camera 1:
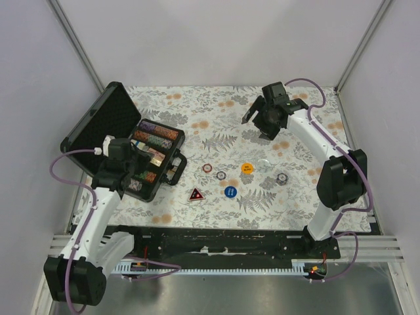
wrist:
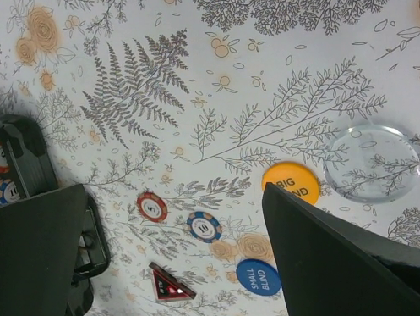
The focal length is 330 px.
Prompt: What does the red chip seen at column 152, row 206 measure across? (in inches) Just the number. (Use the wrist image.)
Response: 1.6

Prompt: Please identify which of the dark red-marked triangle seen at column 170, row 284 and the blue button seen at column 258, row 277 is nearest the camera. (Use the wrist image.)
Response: blue button

